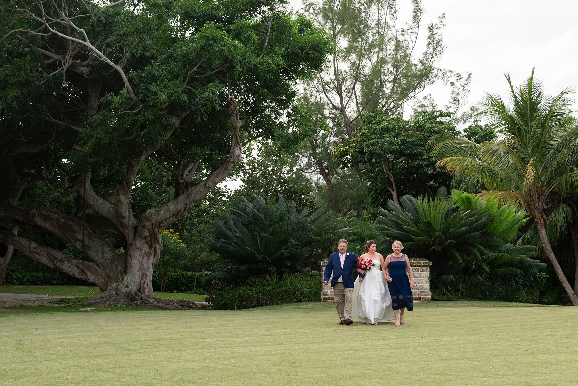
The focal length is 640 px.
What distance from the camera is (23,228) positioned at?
32200 millimetres

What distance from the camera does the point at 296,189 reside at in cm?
4014

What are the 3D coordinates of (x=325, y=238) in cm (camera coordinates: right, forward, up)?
(111, 1976, -139)

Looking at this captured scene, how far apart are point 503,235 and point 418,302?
4.21 meters

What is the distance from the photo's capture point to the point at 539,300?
25864 mm

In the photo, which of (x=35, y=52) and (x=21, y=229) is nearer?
(x=35, y=52)

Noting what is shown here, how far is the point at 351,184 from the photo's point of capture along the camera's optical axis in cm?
4165

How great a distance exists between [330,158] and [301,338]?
31313 millimetres

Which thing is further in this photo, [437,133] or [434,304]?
[437,133]

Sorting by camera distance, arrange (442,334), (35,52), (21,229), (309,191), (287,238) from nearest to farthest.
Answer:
(442,334)
(35,52)
(287,238)
(21,229)
(309,191)

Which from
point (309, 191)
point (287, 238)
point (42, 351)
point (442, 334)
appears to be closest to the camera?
point (42, 351)

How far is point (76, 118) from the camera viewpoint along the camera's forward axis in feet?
67.3

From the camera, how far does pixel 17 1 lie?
15.1 metres

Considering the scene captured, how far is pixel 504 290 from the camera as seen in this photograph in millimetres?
18906

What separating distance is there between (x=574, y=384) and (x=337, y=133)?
34135mm

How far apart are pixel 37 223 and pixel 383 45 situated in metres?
24.9

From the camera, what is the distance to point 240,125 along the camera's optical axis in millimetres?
20109

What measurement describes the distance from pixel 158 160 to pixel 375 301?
1293cm

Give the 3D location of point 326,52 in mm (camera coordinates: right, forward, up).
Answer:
(1181, 19978, 4408)

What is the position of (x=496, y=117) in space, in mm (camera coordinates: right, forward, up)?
(7179, 22144, 2628)

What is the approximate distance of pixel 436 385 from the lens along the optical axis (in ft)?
17.4

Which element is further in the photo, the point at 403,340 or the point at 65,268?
the point at 65,268

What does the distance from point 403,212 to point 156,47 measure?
28.3 ft
